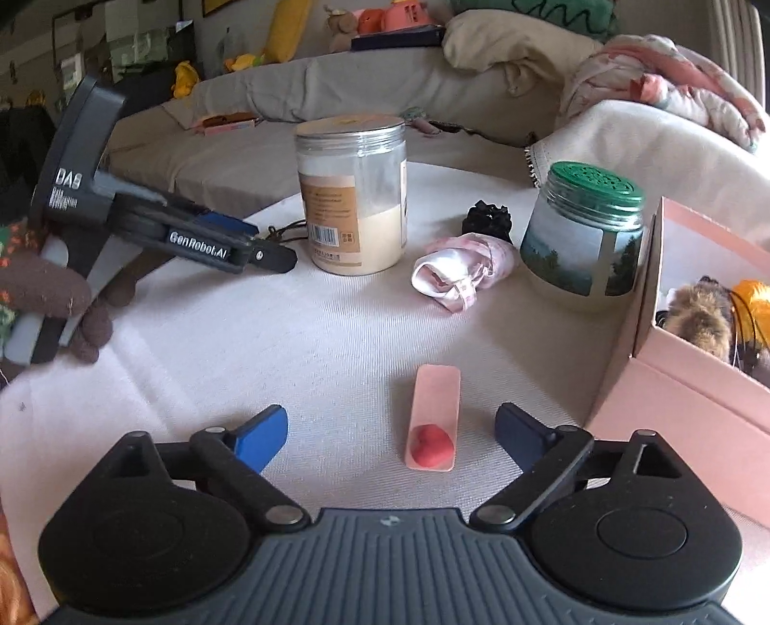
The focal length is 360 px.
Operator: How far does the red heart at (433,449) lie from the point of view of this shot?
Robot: about 13.9 centimetres
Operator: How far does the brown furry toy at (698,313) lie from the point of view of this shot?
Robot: about 15.0 centimetres
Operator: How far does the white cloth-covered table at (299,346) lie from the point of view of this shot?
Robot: about 19.8 centimetres
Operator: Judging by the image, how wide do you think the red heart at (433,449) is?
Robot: about 1.7 centimetres
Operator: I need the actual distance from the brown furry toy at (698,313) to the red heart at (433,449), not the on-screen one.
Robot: about 17.1 centimetres
